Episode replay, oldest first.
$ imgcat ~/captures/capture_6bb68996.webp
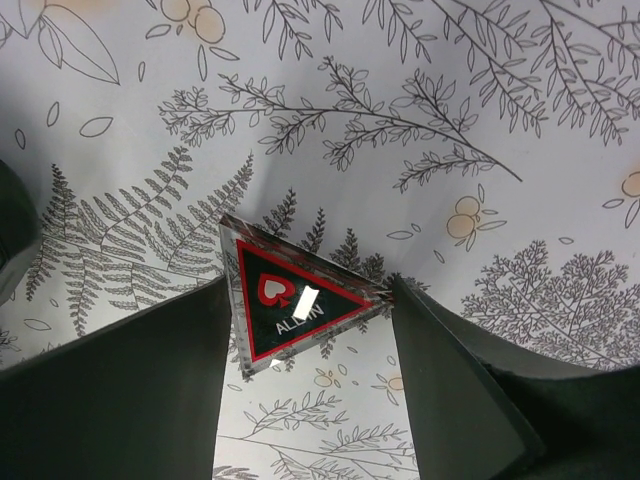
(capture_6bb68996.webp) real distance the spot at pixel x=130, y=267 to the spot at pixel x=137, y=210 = 2.5 cm
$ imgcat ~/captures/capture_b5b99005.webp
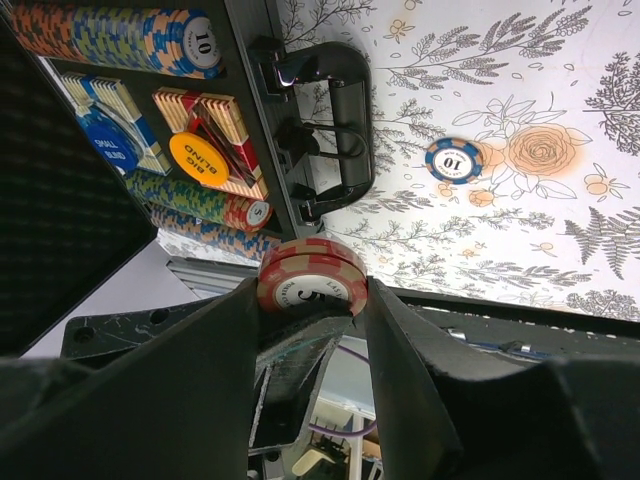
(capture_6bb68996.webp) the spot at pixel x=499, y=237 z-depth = 14.4 cm
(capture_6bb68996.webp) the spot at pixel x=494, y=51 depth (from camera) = 11.7 cm
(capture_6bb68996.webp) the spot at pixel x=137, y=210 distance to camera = 13.9 cm
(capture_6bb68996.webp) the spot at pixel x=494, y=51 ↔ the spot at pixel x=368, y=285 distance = 8.7 cm
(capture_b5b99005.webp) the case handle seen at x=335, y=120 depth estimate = 27.0 cm
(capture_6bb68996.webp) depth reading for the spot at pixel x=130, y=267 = 15.0 cm
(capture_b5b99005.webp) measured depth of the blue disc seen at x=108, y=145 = 33.3 cm
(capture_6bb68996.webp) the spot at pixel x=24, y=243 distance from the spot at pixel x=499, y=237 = 15.8 cm
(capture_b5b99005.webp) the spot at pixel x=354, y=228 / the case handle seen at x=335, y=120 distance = 14.8 cm
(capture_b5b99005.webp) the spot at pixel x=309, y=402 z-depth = 17.6 cm
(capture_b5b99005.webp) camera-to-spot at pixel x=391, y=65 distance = 24.6 cm
